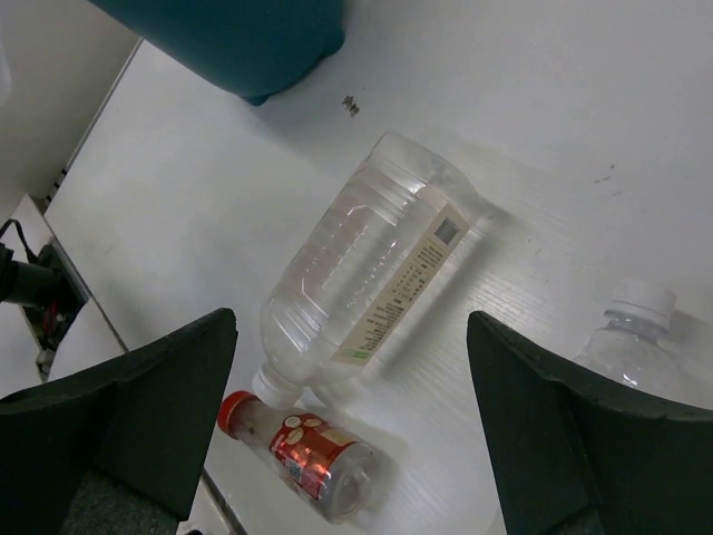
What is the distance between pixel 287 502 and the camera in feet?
1.200

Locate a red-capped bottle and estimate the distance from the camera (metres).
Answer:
(302, 451), 0.312 metres

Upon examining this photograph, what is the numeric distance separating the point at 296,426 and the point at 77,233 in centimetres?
58.0

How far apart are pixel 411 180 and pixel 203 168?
1.199ft

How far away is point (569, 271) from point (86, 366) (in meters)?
0.592

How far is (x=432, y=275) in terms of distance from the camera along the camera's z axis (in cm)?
33.6

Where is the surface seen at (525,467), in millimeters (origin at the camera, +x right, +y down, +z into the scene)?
(34, 44, 94)

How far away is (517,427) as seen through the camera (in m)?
0.099

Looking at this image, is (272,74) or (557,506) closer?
(557,506)

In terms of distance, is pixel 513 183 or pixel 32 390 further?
pixel 513 183

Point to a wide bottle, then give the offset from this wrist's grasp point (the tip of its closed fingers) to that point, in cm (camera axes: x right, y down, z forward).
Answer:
(368, 269), offset (0.7, -1.6, 15.5)

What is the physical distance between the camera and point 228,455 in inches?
16.20

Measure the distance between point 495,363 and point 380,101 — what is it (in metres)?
0.373

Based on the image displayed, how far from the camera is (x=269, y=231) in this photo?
468mm

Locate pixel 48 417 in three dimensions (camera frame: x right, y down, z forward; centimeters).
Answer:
(-4.7, 2.3, 6.4)

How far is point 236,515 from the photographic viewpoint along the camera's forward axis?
1.276 ft

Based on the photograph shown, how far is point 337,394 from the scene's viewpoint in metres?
0.371

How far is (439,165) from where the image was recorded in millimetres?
295

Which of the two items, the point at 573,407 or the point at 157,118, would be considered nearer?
the point at 573,407
